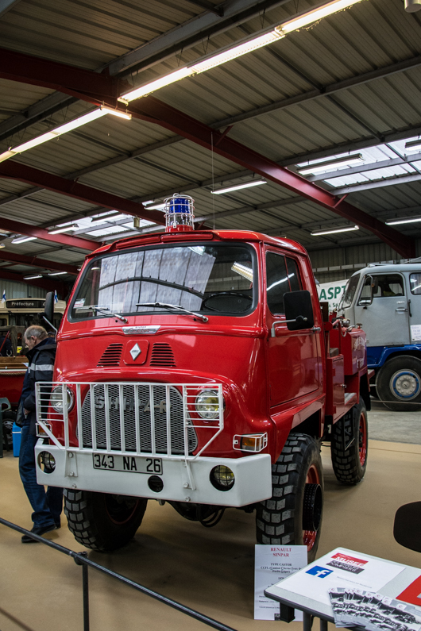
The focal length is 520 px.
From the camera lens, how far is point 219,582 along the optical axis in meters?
3.45

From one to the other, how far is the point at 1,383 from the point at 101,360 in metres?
5.76

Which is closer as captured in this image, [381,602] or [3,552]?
[381,602]

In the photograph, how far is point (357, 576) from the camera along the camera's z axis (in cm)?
184

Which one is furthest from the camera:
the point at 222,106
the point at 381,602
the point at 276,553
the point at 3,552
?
the point at 222,106

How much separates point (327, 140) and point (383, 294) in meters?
3.66

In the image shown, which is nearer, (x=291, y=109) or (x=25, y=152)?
(x=291, y=109)

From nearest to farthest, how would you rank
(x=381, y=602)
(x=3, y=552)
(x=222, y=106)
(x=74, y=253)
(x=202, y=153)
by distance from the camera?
(x=381, y=602) < (x=3, y=552) < (x=222, y=106) < (x=202, y=153) < (x=74, y=253)

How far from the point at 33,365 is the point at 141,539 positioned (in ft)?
5.53

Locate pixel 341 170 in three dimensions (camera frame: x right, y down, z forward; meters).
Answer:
(3.36, -3.71, 13.06)

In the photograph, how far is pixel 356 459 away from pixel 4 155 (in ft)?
29.7

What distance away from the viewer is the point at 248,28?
752 cm

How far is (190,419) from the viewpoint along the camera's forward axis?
9.29 feet

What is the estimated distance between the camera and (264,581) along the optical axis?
9.70 ft

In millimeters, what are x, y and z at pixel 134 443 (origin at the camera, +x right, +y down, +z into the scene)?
(-444, 748, 3031)

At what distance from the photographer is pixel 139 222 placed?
15.9 metres

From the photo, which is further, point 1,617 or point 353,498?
point 353,498

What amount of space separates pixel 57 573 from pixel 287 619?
7.60 feet

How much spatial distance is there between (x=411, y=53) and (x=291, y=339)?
22.3 feet

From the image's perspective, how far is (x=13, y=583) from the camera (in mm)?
3550

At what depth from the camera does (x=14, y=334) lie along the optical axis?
11690mm

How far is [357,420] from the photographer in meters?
5.33

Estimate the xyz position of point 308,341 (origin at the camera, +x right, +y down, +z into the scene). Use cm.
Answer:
(74, 20, 387)
